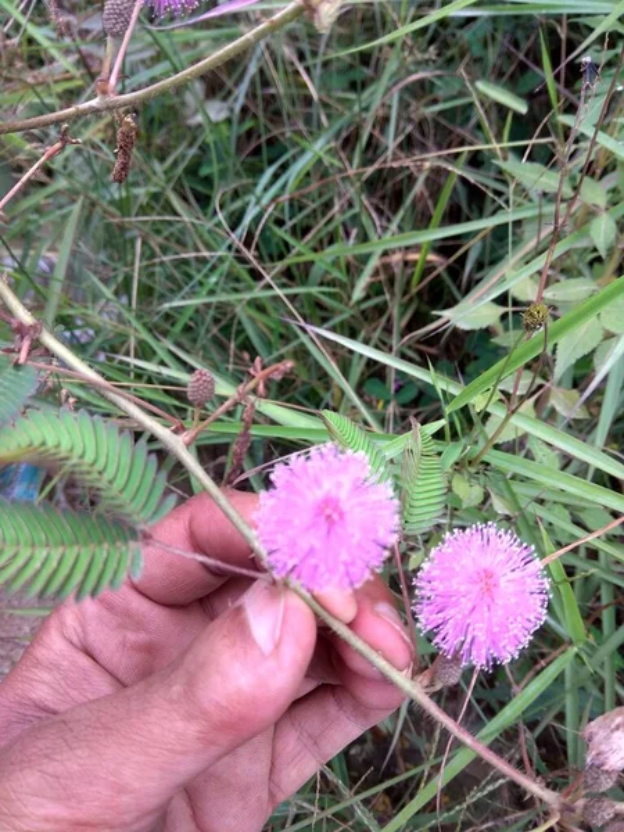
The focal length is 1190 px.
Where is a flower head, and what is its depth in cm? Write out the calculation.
Pixel: (326, 520)
Edges: (321, 590), (333, 445)
Size in the image = sqrt((333 - 321)**2 + (590 - 445)**2) = 145 px
Physical size ~ 2.4 cm
Depth = focal length * physical size / size in the image = 1190 * 2.4 / 145 = 19.7 cm
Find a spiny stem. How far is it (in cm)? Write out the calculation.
Pixel: (430, 703)
Edges: (291, 587), (555, 806)
Size in the image = sqrt((555 - 291)**2 + (806 - 587)**2) = 343 px
Physical size ~ 6.1 cm
Depth = focal length * physical size / size in the image = 1190 * 6.1 / 343 = 21.2 cm
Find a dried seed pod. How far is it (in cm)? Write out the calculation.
Pixel: (124, 149)
Edges: (119, 180), (129, 115)
Size in the image = sqrt((129 - 119)**2 + (180 - 115)**2) = 66 px
Physical size ~ 1.4 cm
Depth = focal length * physical size / size in the image = 1190 * 1.4 / 66 = 25.2 cm
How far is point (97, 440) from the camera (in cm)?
20.1
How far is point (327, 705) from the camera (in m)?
0.271
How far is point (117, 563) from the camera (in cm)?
19.7
